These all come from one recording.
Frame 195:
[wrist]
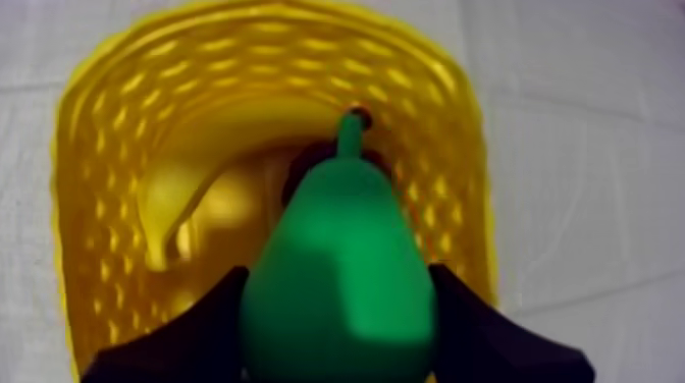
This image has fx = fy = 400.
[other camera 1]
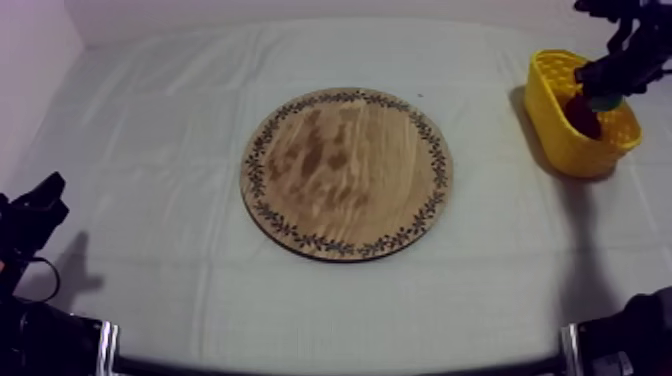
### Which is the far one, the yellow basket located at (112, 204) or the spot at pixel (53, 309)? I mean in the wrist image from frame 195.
the spot at pixel (53, 309)

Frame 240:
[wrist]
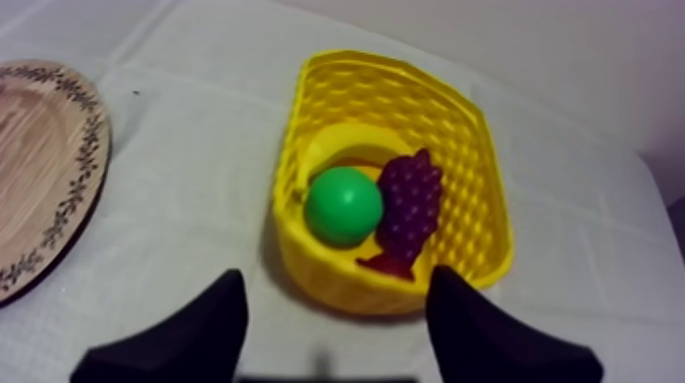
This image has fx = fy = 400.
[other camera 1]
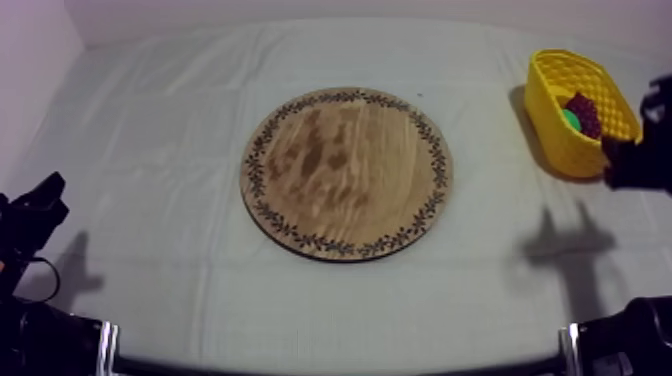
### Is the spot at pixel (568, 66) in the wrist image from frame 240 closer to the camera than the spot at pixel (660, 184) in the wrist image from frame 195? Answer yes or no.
no

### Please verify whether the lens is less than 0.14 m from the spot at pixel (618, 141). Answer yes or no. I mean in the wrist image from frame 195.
no

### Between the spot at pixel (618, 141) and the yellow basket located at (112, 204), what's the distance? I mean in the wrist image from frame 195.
0.404 m

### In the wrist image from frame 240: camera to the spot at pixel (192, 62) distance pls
0.414 m

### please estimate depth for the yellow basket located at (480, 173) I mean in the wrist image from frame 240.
0.343 m

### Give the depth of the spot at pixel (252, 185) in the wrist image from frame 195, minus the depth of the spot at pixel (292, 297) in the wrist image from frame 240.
-0.075 m

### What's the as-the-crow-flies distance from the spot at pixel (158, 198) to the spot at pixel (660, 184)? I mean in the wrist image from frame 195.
0.456 m

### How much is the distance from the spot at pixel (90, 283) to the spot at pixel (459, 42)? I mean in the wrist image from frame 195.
0.284 m

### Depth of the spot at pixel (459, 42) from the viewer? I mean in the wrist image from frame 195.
0.281 m

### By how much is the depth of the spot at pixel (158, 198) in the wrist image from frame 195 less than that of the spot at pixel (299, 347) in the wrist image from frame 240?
0.104 m

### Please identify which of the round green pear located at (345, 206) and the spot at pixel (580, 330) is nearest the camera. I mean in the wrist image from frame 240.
the round green pear located at (345, 206)

